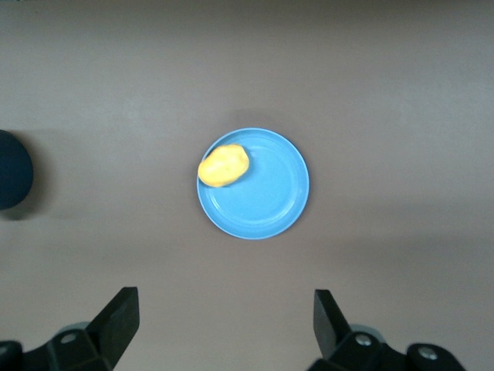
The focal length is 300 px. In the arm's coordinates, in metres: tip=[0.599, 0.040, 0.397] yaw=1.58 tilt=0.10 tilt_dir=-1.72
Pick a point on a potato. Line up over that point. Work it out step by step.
Potato: at (222, 165)
Where the gripper would land: (261, 197)
Error right in the image ≈ -0.062 m
Error up in the image ≈ 0.060 m
Image right, in the arm's axes = (cos(yaw), sin(yaw)) = (cos(1.58), sin(1.58)) = (-0.009, 1.000)
Image up, in the arm's axes = (-sin(yaw), cos(yaw)) = (-1.000, -0.009)
Move = error right * image right + error up * image up = -0.062 * (-0.009, 1.000) + 0.060 * (-1.000, -0.009) = (-0.059, -0.063) m
New position = tip + move = (0.599, 0.040) + (-0.059, -0.063) = (0.540, -0.023) m
Distance to move = sqrt((-0.059)^2 + (-0.063)^2) = 0.086 m
Lined up already (within 0.02 m)? 0.086 >= 0.02, so no
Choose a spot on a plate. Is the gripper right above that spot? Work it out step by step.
Plate: at (271, 200)
Where the gripper would land: (261, 197)
Error right in the image ≈ 0.018 m
Error up in the image ≈ -0.006 m
Image right, in the arm's axes = (cos(yaw), sin(yaw)) = (cos(1.58), sin(1.58)) = (-0.009, 1.000)
Image up, in the arm's axes = (-sin(yaw), cos(yaw)) = (-1.000, -0.009)
Move = error right * image right + error up * image up = 0.018 * (-0.009, 1.000) + (-0.006) * (-1.000, -0.009) = (0.006, 0.018) m
New position = tip + move = (0.599, 0.040) + (0.006, 0.018) = (0.605, 0.058) m
Distance to move = sqrt(0.006^2 + 0.018^2) = 0.019 m
Lined up (within 0.02 m)? 0.019 < 0.02, so yes
